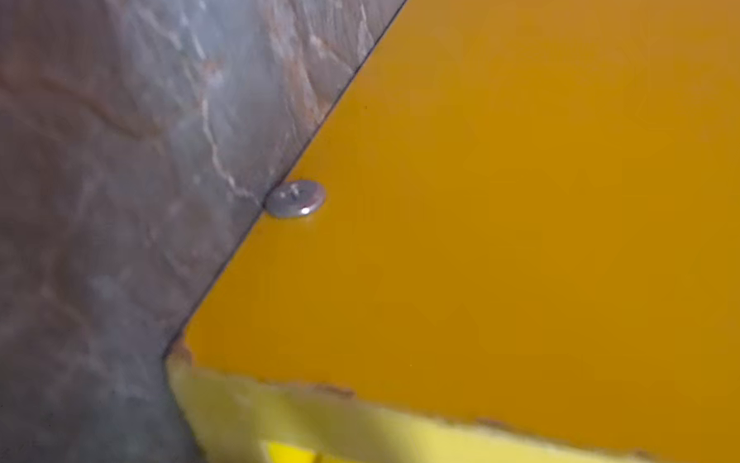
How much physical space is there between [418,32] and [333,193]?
2.92 inches

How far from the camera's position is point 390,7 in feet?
0.544

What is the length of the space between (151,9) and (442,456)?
0.062 m

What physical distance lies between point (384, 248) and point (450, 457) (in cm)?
3.1

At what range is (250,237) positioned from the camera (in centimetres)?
9.3

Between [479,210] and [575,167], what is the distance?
0.020m

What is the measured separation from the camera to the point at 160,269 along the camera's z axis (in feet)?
0.239

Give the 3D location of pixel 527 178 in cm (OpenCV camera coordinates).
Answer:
(2.6, -0.8, 9.6)

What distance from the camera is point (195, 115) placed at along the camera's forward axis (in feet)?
0.254

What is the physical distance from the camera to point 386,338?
74mm

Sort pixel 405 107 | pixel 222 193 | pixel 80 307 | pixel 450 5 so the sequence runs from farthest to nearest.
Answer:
pixel 450 5 > pixel 405 107 > pixel 222 193 > pixel 80 307

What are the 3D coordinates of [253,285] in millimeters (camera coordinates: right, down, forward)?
(-18, 8, 84)

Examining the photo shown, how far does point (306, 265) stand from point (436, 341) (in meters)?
0.025

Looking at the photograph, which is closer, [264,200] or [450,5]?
[264,200]

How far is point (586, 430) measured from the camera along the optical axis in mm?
61

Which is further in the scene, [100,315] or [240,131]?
[240,131]

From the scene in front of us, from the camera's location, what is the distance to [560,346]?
0.228ft

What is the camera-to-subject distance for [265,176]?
0.098 meters

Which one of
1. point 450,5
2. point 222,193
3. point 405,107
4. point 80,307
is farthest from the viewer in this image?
point 450,5

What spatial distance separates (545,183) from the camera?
0.310 feet

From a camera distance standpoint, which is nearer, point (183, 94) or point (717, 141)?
point (183, 94)

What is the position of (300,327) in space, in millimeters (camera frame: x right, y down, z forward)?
(-10, 12, 77)

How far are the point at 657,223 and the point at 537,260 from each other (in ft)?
0.064
